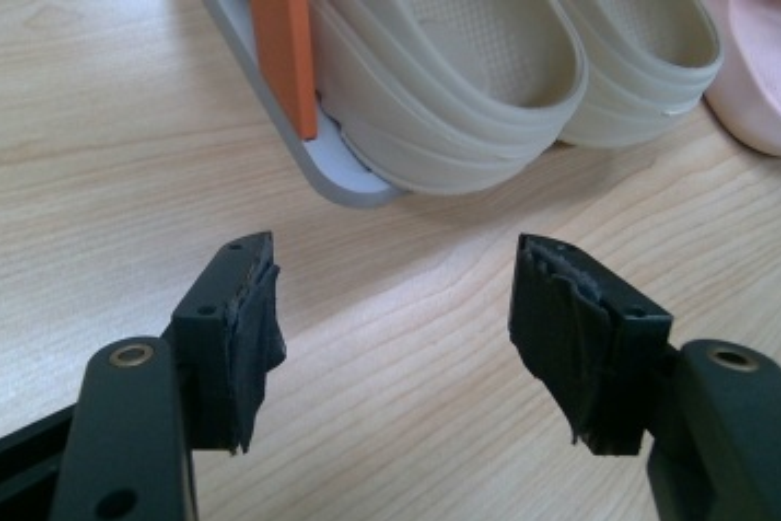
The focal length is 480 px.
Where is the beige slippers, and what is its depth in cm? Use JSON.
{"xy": [453, 90], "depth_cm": 15.1}
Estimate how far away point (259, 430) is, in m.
0.153
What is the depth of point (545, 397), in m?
0.190
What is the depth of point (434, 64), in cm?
15.0
